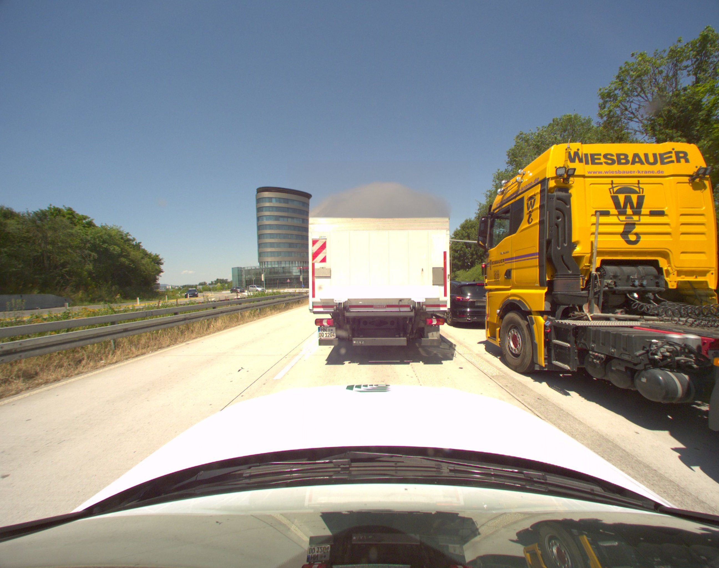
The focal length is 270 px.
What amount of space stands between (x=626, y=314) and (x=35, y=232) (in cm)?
3561

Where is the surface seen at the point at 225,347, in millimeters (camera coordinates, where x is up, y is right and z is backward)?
(-1596, -3419, -6638)

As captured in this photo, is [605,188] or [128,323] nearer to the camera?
[605,188]

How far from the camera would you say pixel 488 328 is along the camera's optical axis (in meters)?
5.88

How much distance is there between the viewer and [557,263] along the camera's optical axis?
12.9 ft

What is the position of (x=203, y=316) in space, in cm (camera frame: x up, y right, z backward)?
(-112, -548, -915)

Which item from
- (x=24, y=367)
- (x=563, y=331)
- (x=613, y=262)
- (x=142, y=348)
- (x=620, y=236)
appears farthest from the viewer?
(x=142, y=348)

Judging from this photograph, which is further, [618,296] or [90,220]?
[90,220]

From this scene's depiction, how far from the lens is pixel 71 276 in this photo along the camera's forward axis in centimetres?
2578

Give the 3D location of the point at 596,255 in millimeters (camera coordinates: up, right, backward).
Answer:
(393, 3468, -4020)

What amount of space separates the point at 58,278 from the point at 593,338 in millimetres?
35243

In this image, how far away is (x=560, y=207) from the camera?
3.97 meters

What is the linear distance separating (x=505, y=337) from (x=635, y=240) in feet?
7.73

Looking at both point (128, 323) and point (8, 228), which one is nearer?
point (128, 323)

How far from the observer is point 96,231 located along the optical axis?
93.3 ft

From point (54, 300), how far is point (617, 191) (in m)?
33.9

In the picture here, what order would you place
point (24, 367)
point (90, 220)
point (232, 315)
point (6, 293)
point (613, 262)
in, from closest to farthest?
point (613, 262)
point (24, 367)
point (232, 315)
point (6, 293)
point (90, 220)

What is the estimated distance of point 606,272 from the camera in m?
3.94

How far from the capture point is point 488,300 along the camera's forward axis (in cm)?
577

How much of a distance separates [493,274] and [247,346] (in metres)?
5.97

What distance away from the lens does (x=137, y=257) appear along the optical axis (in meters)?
34.9

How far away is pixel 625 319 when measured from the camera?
3963 mm

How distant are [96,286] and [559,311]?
140 ft
